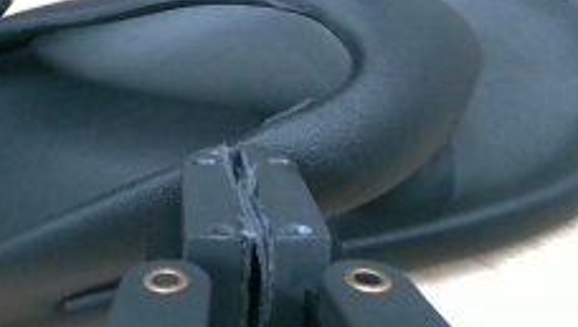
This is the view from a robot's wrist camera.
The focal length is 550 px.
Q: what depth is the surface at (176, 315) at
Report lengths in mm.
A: 63 millimeters or so.
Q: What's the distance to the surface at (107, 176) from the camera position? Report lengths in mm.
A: Roughly 145 millimeters from the viewpoint.
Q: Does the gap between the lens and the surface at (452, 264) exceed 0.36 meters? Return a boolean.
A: false
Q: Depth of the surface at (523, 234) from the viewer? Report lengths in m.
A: Depth: 0.147 meters.
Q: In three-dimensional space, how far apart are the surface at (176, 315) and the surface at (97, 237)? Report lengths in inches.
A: Approximately 2.4 inches.
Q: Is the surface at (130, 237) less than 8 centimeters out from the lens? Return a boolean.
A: false
